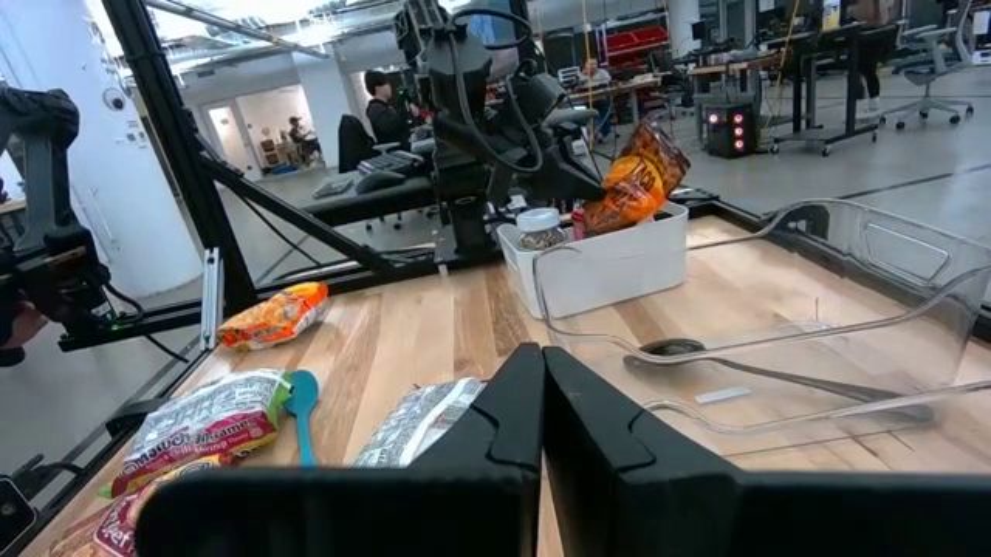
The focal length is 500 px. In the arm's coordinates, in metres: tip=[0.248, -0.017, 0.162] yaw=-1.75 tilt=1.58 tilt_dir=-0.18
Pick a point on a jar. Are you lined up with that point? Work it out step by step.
Jar: at (538, 222)
Spot straight below the gripper: below the picture
Offset right in the picture ≈ 0.020 m
Offset up in the picture ≈ 0.414 m
Picture right, in the arm's axes = (cos(yaw), sin(yaw)) = (cos(-1.75), sin(-1.75)) = (-0.178, -0.984)
Picture up, in the arm's axes = (-sin(yaw), cos(yaw)) = (0.984, -0.178)
Move = offset right * picture right + offset up * picture up = 0.020 * (-0.178, -0.984) + 0.414 * (0.984, -0.178) = (0.404, -0.093) m
Target = tip + move = (0.248, -0.017) + (0.404, -0.093) = (0.652, -0.110) m
Distance to move = sqrt(0.404^2 + (-0.093)^2) = 0.415 m
Lined up (within 0.02 m)? 0.415 >= 0.02, so no
